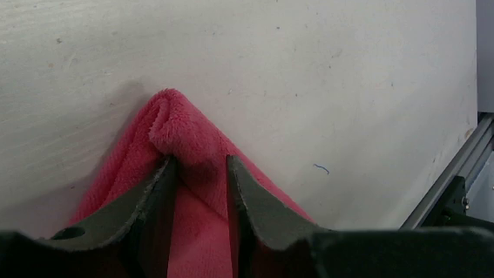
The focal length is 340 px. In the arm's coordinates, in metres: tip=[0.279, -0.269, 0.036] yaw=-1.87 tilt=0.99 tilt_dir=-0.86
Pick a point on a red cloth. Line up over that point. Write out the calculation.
Red cloth: pixel (169, 126)
Spot straight below the gripper: (199, 158)
Gap right in the image ≈ -0.013 m
Gap up in the image ≈ 0.015 m
Image right, in the arm's axes = (cos(yaw), sin(yaw)) = (cos(-1.87), sin(-1.87)) = (-0.295, -0.956)
Image up, in the arm's axes = (-sin(yaw), cos(yaw)) = (0.956, -0.295)
Move = gap right × image right + gap up × image up = -0.013 × (-0.295, -0.956) + 0.015 × (0.956, -0.295) = (0.018, 0.008) m
Goal = tip + move = (0.279, -0.269) + (0.018, 0.008) = (0.297, -0.261) m
Length of the move = √(0.018² + 0.008²) = 0.01970 m
Lined up already (within 0.02 m)? 0.01970 < 0.02, so yes
